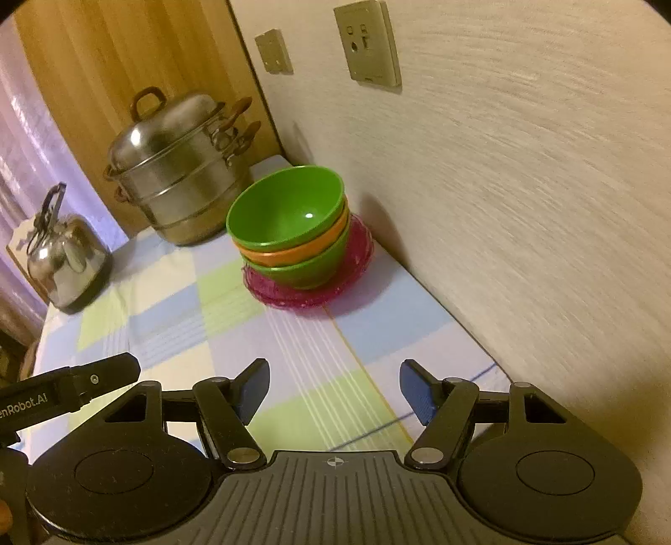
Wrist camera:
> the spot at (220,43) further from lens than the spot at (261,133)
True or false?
False
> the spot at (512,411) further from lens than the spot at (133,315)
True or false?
False
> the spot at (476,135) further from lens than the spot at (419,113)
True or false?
False
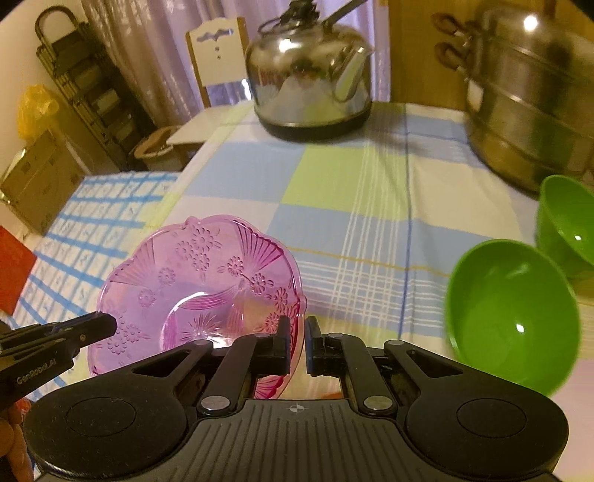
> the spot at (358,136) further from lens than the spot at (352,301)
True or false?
True
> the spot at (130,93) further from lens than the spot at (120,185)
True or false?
True
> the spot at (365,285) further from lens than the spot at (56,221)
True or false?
False
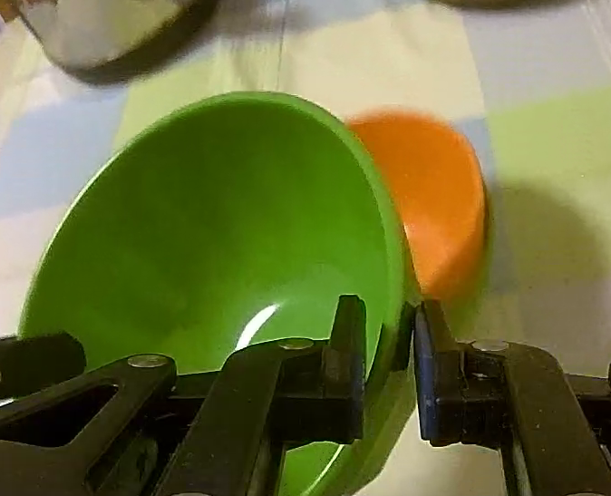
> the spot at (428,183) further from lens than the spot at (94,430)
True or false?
True
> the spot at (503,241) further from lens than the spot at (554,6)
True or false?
False
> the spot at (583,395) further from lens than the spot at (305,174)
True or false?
False
